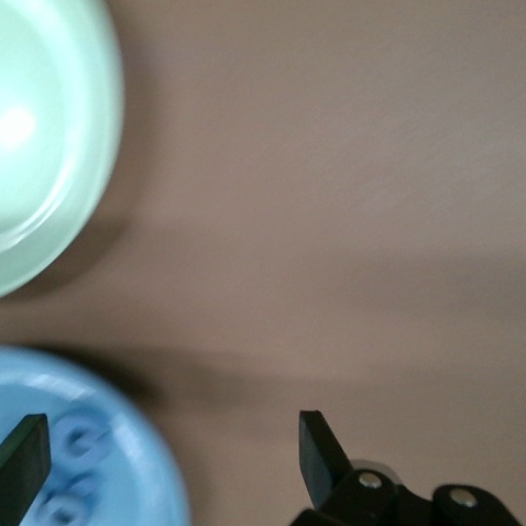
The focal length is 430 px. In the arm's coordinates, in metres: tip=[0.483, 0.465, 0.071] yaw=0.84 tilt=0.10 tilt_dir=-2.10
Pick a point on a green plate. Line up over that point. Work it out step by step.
Green plate: pixel (29, 66)
Where the gripper would land: (196, 351)
Offset right in the image ≈ -0.084 m
Offset up in the image ≈ 0.153 m
Image right, in the arm's axes = (cos(yaw), sin(yaw)) = (cos(0.84), sin(0.84)) = (0.667, 0.745)
Image up, in the arm's axes = (-sin(yaw), cos(yaw)) = (-0.745, 0.667)
Move = offset right * image right + offset up * image up = -0.084 * (0.667, 0.745) + 0.153 * (-0.745, 0.667) = (-0.170, 0.039) m
New position = tip + move = (0.483, 0.465) + (-0.170, 0.039) = (0.313, 0.504) m
Length of the move = sqrt((-0.170)^2 + 0.039^2) = 0.174 m
Already lined up (within 0.02 m)? 0.174 >= 0.02, so no
